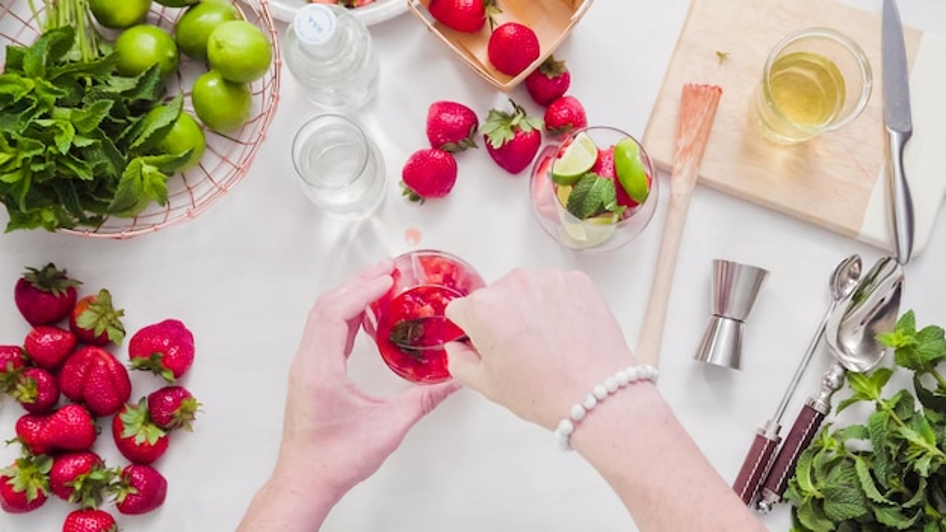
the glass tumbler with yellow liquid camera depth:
1082 millimeters
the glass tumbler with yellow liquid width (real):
78 millimeters
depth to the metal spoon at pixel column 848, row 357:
1069 millimeters
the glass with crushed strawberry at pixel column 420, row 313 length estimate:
90 millimeters
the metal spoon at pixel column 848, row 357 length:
208 millimeters
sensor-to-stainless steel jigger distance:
1067 millimeters
